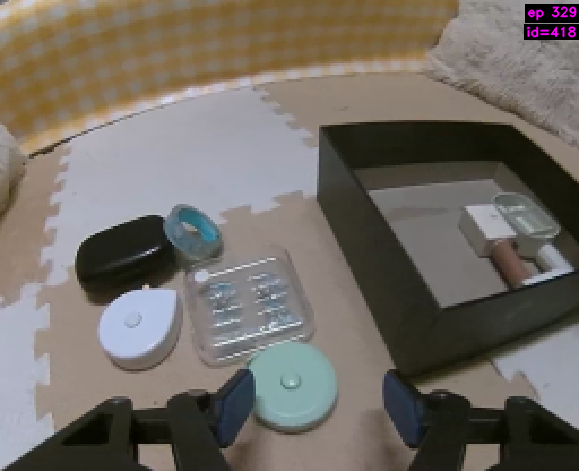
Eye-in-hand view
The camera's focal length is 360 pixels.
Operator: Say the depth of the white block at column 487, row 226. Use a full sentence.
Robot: The distance between the camera and the white block at column 487, row 226 comes out to 9.8 in.
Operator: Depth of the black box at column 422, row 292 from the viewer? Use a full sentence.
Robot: Looking through the camera, the black box at column 422, row 292 is about 5.9 in away.
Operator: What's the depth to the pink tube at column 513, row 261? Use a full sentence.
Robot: The depth of the pink tube at column 513, row 261 is 8.9 in.
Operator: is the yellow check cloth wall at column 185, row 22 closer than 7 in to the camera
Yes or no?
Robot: no
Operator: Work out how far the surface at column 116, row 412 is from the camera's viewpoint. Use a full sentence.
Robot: Looking through the camera, the surface at column 116, row 412 is about 3.2 in away.
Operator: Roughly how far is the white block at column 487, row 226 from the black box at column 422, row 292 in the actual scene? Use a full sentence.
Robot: distance from the white block at column 487, row 226 to the black box at column 422, row 292 is roughly 5.5 in
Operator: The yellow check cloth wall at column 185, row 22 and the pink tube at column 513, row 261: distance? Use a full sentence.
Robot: The segment joining the yellow check cloth wall at column 185, row 22 and the pink tube at column 513, row 261 has a length of 18.2 in.
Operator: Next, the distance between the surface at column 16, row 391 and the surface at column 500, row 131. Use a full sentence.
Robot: The real-world distance between the surface at column 16, row 391 and the surface at column 500, row 131 is approximately 18.0 in.
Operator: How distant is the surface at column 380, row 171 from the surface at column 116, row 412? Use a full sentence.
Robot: The vector from the surface at column 116, row 412 to the surface at column 380, row 171 has a length of 10.8 in.
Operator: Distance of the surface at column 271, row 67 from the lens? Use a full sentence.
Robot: The estimated depth of the surface at column 271, row 67 from the camera is 20.5 in.
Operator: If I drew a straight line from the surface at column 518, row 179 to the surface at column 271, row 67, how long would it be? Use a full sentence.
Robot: Measured in 3D, the distance from the surface at column 518, row 179 to the surface at column 271, row 67 is 15.5 in.
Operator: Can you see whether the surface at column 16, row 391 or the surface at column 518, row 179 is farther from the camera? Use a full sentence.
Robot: Comparing the surface at column 518, row 179 and the surface at column 16, row 391, the more distant object is the surface at column 518, row 179.
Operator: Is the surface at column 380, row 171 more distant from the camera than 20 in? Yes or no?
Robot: no
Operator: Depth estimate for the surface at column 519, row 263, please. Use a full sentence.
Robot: Seen from the camera, the surface at column 519, row 263 lies at a depth of 8.9 in.
